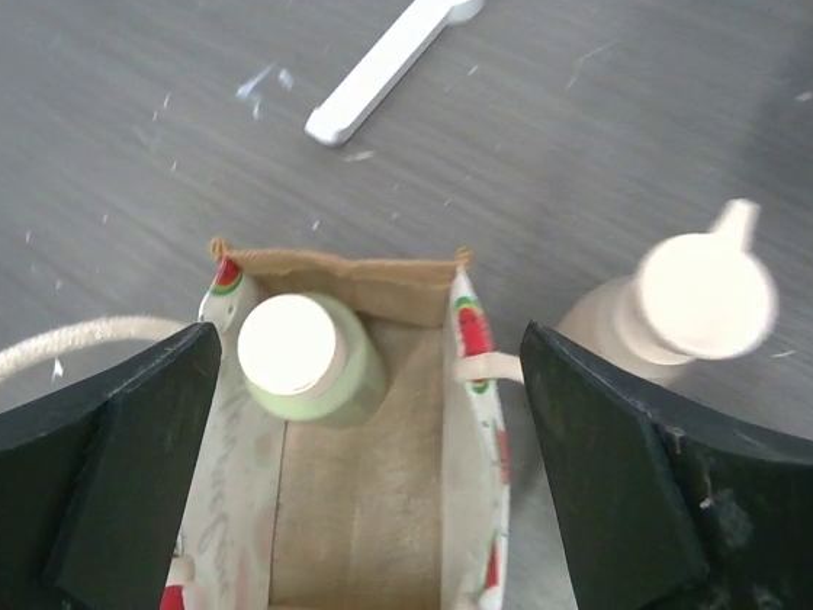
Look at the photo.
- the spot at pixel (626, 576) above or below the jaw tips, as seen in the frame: Below.
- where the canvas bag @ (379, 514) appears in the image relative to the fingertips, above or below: Below.
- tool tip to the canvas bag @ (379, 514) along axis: 37 millimeters.
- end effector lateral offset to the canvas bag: 4 millimeters right.
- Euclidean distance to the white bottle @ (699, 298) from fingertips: 135 millimeters.
